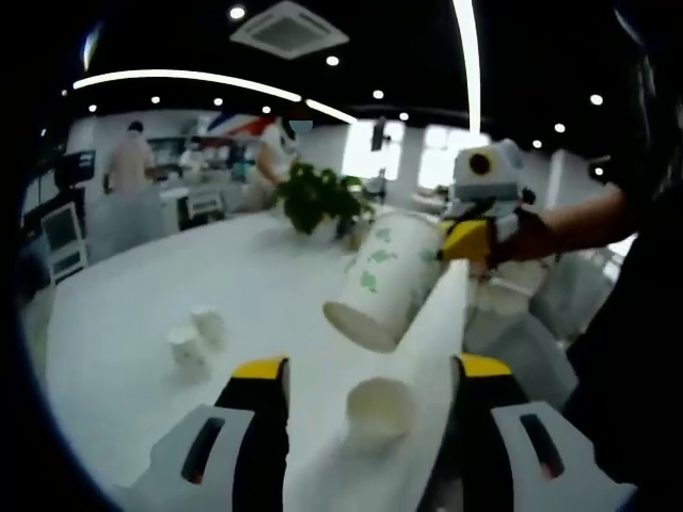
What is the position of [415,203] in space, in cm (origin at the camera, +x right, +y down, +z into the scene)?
(76.7, -87.7, 325.5)

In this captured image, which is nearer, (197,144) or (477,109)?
(477,109)

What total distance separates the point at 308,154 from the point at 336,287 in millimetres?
5947

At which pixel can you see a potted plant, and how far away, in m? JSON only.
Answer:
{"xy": [320, 198], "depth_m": 0.730}

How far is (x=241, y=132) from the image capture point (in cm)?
408.1

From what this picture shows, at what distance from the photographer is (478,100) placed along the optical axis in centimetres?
246.6

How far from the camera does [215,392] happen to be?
0.24 metres

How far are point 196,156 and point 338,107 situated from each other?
3.23 meters

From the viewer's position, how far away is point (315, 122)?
5190mm

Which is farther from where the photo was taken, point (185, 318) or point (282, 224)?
point (282, 224)

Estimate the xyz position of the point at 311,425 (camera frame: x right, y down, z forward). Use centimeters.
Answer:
(-7.0, 21.5, 23.8)

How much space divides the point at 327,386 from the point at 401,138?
5482 mm

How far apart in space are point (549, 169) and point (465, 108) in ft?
7.52

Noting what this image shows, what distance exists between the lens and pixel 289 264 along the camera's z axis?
2.229 feet

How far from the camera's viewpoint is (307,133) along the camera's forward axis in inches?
211.13

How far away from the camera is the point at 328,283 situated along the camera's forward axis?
1.976ft

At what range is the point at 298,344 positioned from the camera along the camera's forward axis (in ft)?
1.25

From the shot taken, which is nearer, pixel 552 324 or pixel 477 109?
pixel 552 324
